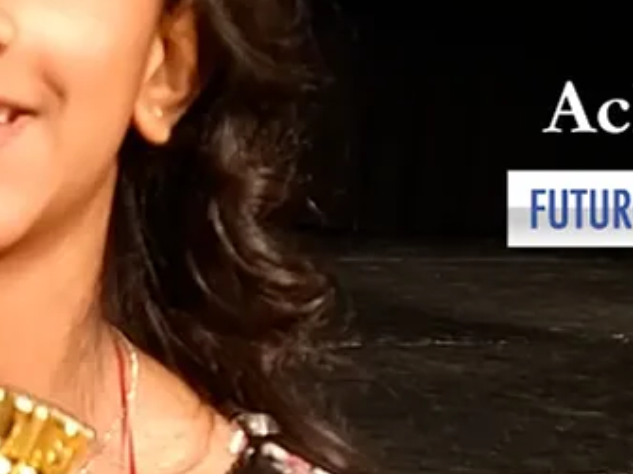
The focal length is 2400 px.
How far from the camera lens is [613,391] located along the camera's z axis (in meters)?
6.05

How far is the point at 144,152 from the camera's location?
874mm

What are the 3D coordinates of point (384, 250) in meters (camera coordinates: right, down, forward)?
(0.25, 0.05, 8.72)

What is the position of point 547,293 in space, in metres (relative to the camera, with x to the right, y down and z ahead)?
(0.75, 0.18, 7.75)

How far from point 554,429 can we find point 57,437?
4.94 meters

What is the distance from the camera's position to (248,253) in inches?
35.1

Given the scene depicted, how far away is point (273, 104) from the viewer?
0.86 meters

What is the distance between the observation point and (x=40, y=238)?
784mm

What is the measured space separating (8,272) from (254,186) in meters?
0.12

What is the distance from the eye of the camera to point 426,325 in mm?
6982

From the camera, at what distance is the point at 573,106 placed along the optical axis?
9098mm

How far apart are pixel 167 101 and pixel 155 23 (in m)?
0.04

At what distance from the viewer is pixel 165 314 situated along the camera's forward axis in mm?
890

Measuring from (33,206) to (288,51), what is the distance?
0.15 m

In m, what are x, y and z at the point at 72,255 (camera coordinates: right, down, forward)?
(-0.08, 0.01, 0.80)

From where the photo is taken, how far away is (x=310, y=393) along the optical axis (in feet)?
3.08
